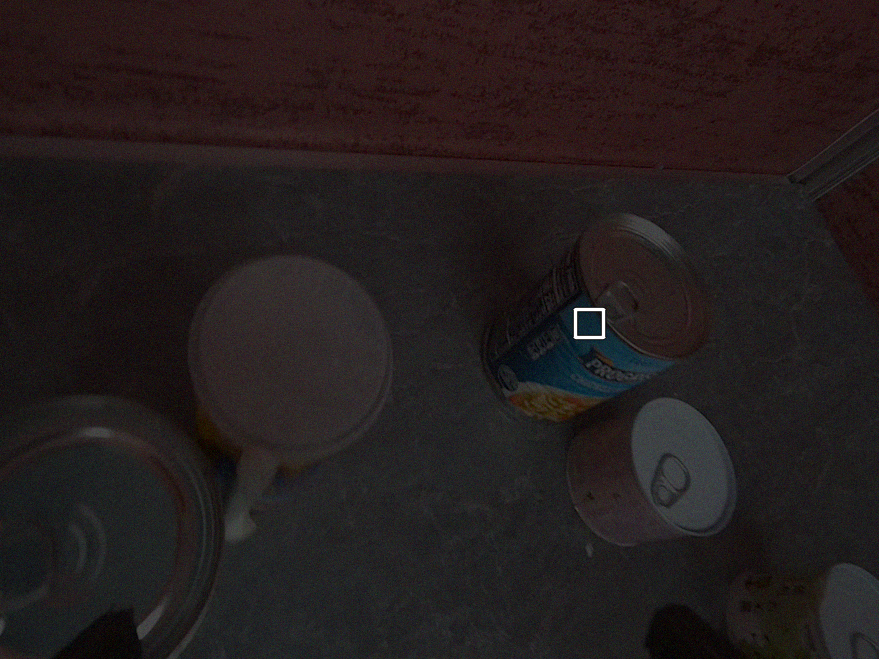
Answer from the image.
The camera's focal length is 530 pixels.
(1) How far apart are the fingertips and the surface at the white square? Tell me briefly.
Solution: Around 21.5 cm to the surface at the white square.
